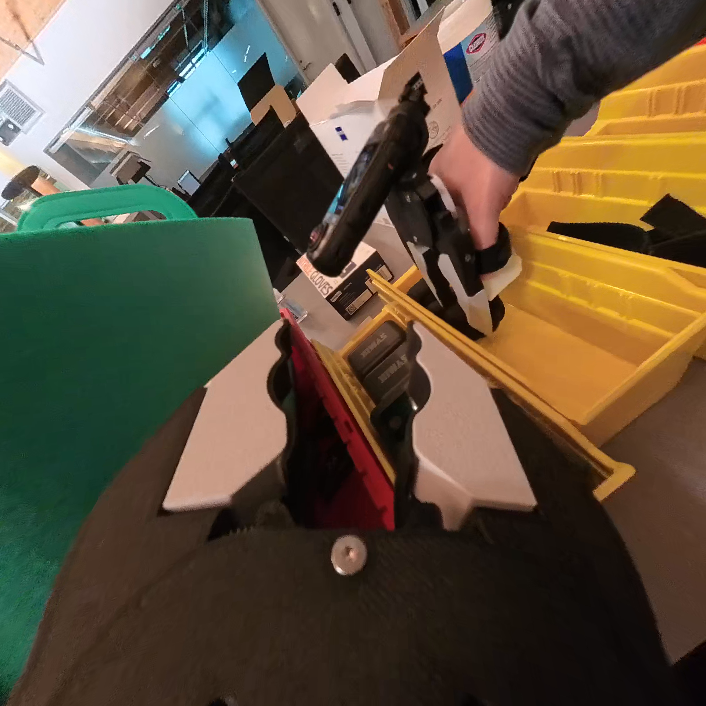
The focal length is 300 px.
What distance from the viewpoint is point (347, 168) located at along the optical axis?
54.1 centimetres

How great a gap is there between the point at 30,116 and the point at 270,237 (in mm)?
5745

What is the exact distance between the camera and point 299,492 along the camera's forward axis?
0.35 m

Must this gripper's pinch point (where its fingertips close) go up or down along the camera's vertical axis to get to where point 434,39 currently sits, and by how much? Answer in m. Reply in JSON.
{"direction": "up", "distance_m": 0.341}

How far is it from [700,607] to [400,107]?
13.56 inches

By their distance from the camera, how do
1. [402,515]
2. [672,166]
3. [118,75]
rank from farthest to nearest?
[118,75], [672,166], [402,515]

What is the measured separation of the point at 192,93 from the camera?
4.59m

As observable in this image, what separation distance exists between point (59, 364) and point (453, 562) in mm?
125

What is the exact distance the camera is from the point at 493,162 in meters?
0.20

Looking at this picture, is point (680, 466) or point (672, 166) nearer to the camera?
point (680, 466)

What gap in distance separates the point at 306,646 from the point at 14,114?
6761 mm

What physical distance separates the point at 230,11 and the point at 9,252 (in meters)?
6.72

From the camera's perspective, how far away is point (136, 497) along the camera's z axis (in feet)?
0.20

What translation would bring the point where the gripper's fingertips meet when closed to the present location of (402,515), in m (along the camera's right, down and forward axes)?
(0.031, 0.118, 0.035)

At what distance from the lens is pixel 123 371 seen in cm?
11.8

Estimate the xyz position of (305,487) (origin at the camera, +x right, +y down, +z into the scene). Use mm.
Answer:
(-58, 162, 355)

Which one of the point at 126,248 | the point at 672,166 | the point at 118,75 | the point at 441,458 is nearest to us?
the point at 441,458

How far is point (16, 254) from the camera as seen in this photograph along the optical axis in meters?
0.09

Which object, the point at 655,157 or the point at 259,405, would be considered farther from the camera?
the point at 655,157

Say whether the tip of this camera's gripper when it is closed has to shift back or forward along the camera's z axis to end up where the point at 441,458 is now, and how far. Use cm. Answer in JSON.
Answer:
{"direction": "back", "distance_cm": 8.1}

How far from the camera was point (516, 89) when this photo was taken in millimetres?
168

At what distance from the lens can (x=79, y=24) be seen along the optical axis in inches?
150.03

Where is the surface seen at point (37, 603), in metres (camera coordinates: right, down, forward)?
(-0.086, 0.069, 0.081)

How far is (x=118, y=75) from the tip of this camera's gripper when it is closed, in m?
6.53

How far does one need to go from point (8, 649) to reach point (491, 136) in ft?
0.97

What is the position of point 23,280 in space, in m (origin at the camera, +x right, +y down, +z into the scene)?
(-0.102, -0.022, 0.091)

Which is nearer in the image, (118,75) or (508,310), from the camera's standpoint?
(508,310)
